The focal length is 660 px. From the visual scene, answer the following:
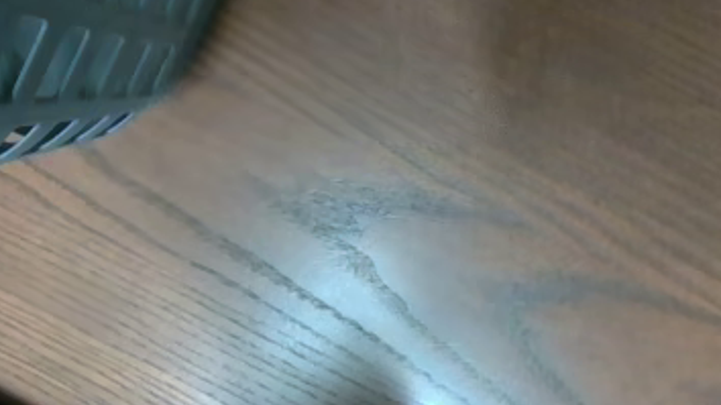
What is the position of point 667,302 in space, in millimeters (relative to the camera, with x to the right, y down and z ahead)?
(138, 45, 291)

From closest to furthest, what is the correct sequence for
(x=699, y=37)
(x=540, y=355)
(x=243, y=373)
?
(x=699, y=37) → (x=540, y=355) → (x=243, y=373)

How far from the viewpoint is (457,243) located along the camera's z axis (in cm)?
30.3

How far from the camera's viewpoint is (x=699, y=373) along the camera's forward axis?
29.1cm

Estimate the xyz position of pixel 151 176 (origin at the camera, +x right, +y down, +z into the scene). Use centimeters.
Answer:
(-10.0, -1.2, 32.3)

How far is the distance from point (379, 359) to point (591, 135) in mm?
142

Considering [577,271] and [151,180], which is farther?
[151,180]

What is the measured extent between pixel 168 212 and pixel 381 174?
106 mm

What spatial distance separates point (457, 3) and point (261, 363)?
192mm

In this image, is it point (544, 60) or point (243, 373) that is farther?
point (243, 373)

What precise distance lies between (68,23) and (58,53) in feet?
0.036

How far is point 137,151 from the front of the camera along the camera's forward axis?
1.058 feet

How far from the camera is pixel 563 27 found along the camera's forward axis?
0.287m

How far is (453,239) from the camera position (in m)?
0.303

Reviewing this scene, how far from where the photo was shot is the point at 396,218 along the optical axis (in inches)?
12.06

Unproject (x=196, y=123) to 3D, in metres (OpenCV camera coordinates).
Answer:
(-0.077, -0.037, 0.316)

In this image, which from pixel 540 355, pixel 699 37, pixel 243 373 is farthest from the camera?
pixel 243 373

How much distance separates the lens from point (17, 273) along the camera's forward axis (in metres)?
0.340

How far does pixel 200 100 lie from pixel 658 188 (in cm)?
21.1

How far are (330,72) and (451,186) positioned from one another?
0.075 m

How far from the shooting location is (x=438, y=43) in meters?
0.295

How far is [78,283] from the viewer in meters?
0.335

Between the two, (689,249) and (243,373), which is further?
(243,373)
